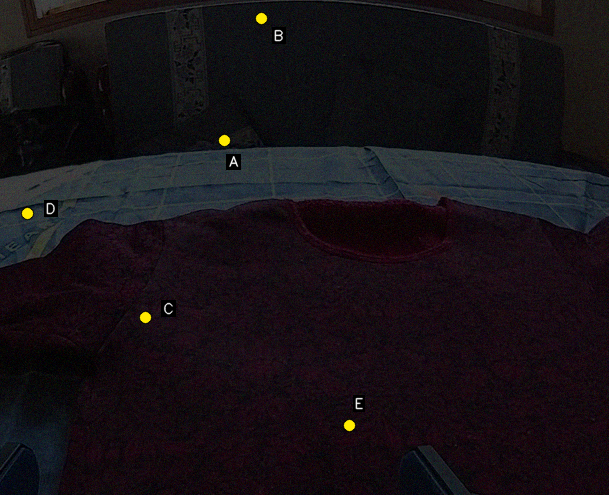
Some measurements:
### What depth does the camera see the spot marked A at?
50.0 inches

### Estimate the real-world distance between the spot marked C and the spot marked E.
6.1 inches

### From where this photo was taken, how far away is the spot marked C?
10.7 inches

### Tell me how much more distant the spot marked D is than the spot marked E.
9.9 inches

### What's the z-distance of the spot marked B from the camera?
47.1 inches

